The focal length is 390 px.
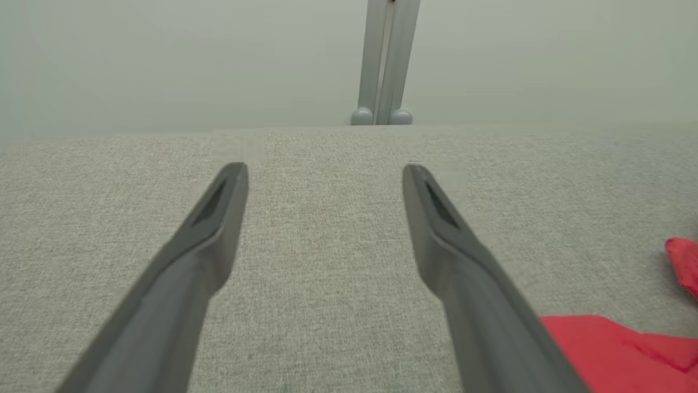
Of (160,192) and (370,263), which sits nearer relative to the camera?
(370,263)

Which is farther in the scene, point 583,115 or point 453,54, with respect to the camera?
point 583,115

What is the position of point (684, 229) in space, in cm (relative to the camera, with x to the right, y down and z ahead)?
(22.2, 2.1, 27.1)

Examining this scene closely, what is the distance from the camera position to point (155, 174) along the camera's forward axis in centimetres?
27.0

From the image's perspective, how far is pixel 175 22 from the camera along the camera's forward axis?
1.707 ft

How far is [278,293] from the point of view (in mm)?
200

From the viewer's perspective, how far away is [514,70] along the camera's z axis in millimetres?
664

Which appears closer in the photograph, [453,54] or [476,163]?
[476,163]

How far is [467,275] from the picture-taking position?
0.251ft

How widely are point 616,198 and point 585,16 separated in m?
0.48

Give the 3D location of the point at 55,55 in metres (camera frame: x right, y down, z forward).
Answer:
(-0.439, -0.209, 0.514)

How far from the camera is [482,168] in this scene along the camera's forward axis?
1.025 feet

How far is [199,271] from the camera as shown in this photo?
0.07m

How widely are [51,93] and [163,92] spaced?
174 mm

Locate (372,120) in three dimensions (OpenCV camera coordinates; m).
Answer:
(0.043, -0.138, 0.689)

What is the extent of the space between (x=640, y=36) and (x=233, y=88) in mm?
695

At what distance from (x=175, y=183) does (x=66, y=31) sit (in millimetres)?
435

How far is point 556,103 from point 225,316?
727 mm

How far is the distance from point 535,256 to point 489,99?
1.703 feet

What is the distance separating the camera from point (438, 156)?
1.059 feet

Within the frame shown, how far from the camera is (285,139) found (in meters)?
0.33

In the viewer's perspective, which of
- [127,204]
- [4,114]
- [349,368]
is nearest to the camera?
[349,368]

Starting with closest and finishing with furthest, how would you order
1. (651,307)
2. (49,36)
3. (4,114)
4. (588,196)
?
(651,307) → (588,196) → (49,36) → (4,114)
